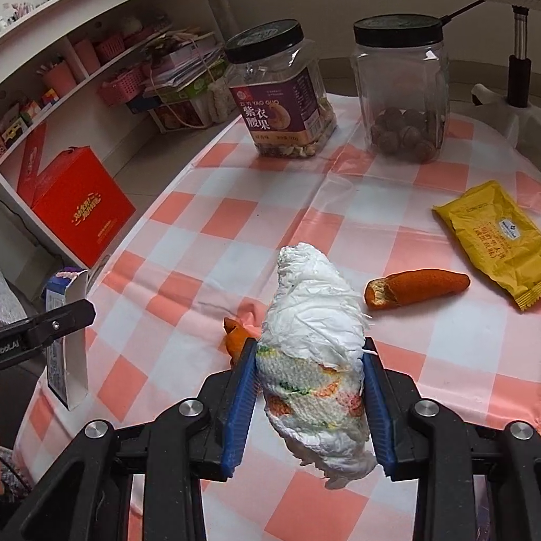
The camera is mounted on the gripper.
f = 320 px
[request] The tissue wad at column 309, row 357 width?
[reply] ~3.5 centimeters
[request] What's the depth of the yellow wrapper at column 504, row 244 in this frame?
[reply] ~24.2 centimeters
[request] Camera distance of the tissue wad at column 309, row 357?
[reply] ~9.8 centimeters
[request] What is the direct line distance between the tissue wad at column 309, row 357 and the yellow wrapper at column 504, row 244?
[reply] ~22.6 centimeters
